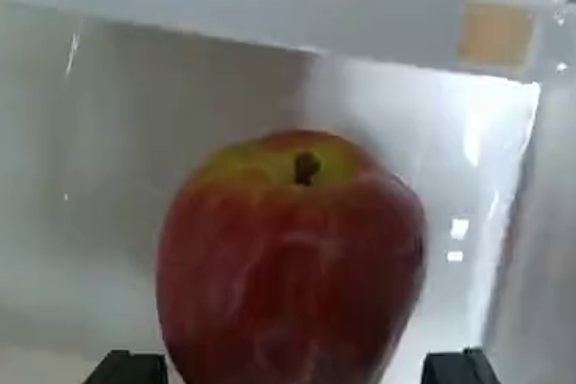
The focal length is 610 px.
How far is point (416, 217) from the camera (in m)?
0.156
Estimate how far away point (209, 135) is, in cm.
19.9
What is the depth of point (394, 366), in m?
0.215
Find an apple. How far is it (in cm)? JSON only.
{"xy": [289, 292], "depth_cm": 13.0}
